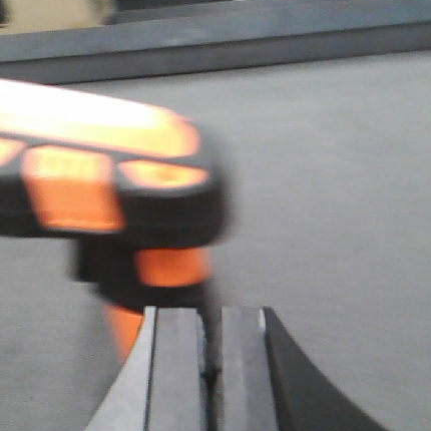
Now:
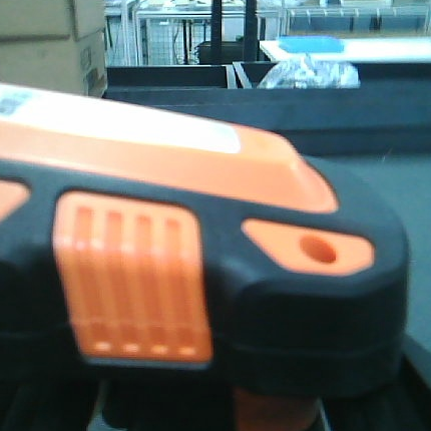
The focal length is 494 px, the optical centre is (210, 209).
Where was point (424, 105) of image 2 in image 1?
[415, 2]
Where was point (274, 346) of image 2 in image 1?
moved
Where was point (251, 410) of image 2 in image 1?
on the gripper
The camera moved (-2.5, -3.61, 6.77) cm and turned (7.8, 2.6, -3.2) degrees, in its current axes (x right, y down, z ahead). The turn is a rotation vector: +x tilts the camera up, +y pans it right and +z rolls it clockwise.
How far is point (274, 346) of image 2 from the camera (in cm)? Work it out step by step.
Match in image 1: it moved, so can't triangulate
Depth by eye ≈ 9.2 cm
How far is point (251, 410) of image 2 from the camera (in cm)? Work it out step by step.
Match in image 1: it moves with the camera, so can't triangulate
Depth by eye ≈ 7.9 cm
